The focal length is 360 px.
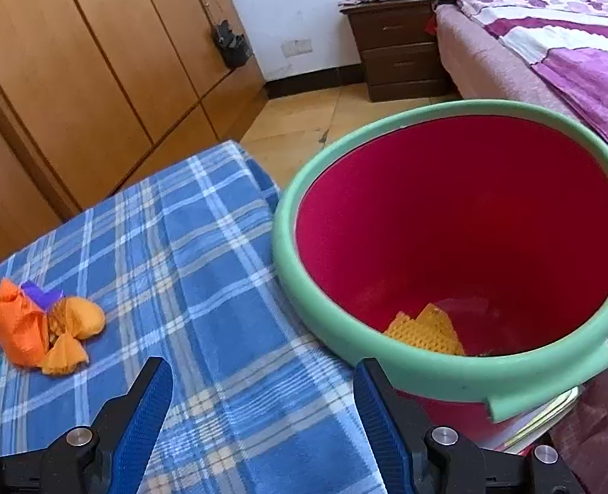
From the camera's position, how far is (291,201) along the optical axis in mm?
245

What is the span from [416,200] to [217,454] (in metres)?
0.280

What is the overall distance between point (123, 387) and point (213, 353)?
0.220ft

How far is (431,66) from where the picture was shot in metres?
1.552

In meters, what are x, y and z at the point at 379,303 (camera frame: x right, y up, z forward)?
(0.084, -0.062, 0.395)

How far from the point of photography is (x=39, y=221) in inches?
31.24

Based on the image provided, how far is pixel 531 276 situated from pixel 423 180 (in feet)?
0.513

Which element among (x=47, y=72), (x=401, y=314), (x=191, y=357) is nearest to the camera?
(x=191, y=357)

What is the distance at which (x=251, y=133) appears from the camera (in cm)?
186.1

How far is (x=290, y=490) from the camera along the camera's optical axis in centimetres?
13.5

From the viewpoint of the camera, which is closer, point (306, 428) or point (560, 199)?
point (306, 428)

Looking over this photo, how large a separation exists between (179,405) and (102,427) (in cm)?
12.2

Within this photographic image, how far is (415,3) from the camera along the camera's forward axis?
4.412 ft

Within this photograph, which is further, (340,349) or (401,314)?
(401,314)

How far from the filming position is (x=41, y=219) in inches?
31.48

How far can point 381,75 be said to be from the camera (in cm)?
164.5

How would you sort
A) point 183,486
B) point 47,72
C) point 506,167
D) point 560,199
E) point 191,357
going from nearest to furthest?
point 183,486 → point 191,357 → point 560,199 → point 506,167 → point 47,72

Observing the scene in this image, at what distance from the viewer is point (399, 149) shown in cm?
30.9

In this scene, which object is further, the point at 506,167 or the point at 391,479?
the point at 506,167

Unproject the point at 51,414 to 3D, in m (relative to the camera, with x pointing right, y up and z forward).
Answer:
(-0.179, -0.119, 0.193)

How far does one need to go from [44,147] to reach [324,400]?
37.25 inches

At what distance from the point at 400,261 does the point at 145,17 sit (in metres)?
1.324

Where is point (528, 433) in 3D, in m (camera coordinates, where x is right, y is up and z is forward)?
(0.263, -0.203, 0.316)
